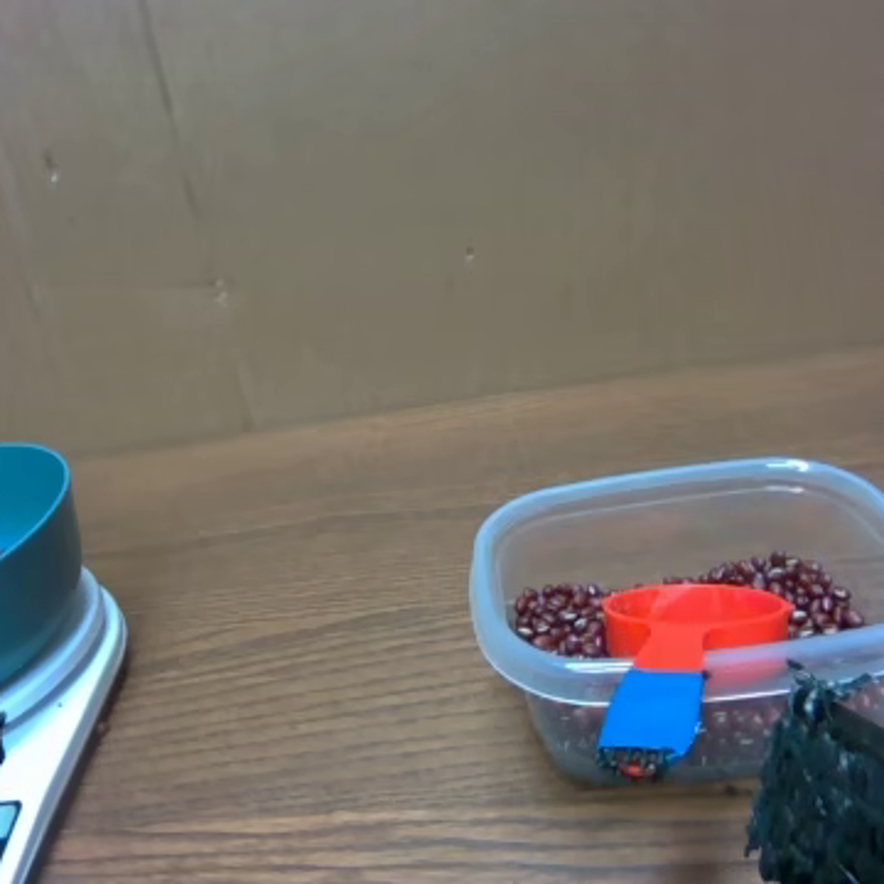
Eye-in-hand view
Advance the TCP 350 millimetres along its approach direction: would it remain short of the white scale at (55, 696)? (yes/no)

No

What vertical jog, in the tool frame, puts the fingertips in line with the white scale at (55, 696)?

182 millimetres down

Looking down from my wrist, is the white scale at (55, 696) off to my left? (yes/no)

Yes

